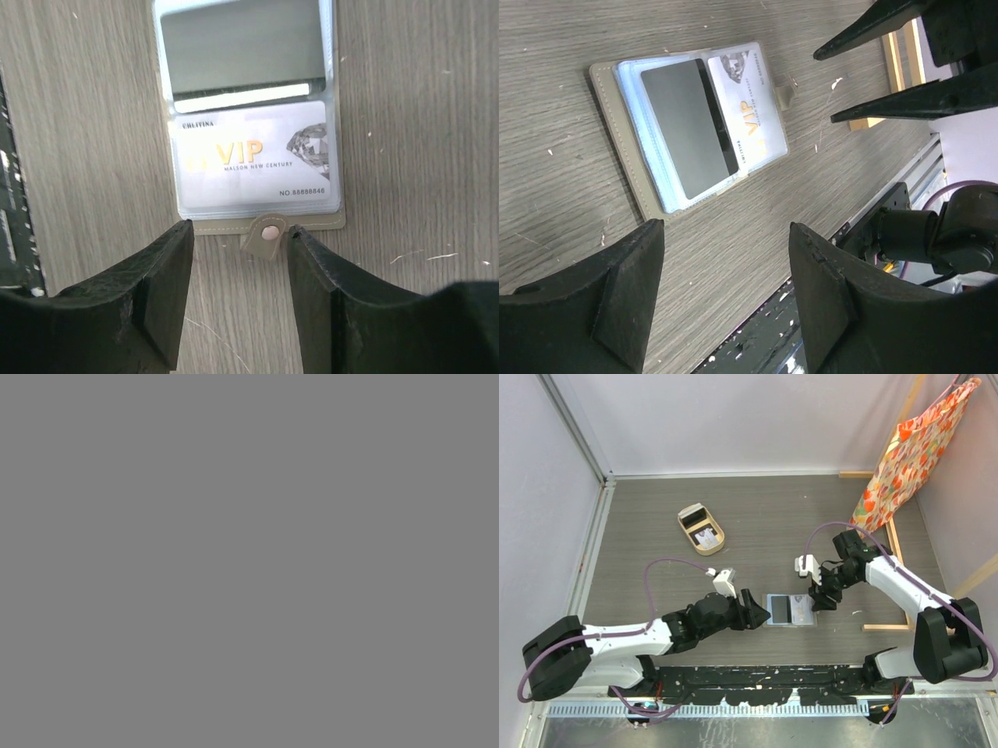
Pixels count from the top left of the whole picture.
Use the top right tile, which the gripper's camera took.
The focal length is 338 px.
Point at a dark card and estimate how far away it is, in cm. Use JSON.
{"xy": [685, 129], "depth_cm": 22.3}
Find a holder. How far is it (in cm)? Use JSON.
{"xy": [628, 167], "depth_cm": 20.3}
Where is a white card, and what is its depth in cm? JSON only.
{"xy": [748, 104], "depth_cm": 26.2}
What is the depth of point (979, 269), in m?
0.320
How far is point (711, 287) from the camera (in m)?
0.251
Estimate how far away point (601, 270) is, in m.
0.090
